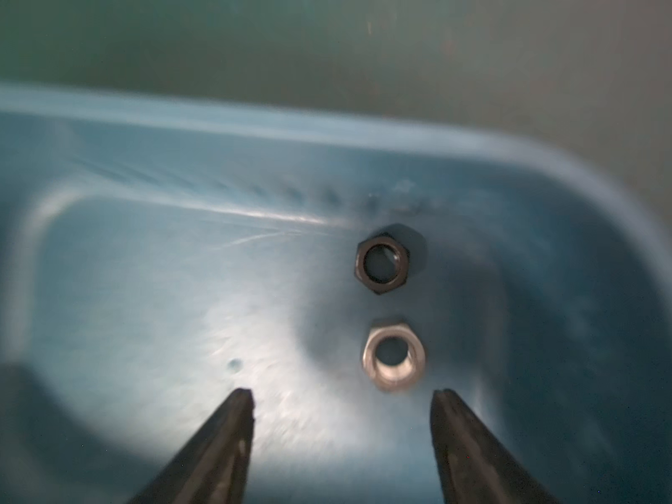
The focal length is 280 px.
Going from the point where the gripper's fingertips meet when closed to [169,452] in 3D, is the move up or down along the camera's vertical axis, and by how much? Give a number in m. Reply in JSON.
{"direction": "down", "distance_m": 0.038}

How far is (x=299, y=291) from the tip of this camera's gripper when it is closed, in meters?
0.048

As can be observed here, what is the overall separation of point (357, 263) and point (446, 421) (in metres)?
0.059

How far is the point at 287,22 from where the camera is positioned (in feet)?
0.430

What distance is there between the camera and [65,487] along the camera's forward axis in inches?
5.32

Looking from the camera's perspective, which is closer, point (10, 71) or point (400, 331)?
point (400, 331)

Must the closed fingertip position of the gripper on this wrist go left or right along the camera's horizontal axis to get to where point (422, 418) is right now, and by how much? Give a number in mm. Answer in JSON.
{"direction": "right", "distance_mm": 37}

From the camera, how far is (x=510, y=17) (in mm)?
122

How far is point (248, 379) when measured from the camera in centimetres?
13.0

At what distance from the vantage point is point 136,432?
0.134 metres

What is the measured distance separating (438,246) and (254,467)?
0.407 ft

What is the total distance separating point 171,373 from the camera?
0.435ft

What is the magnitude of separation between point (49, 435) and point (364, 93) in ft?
0.691

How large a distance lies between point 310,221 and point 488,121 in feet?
0.289

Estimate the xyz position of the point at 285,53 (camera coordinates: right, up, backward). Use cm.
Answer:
(-2.4, 8.7, -13.1)

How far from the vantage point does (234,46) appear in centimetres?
13.3

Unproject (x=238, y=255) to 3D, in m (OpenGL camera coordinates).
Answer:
(-0.045, -0.001, -0.129)

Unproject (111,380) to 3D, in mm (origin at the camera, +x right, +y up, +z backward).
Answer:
(-106, -57, -134)

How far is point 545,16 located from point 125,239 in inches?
8.30

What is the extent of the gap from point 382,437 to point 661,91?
0.181 metres

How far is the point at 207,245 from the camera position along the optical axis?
130 millimetres

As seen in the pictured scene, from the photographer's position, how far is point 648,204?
0.383 ft

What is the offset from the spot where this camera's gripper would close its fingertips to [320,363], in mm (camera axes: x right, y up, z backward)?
(-7, 2, -31)

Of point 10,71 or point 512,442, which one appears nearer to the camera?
point 512,442
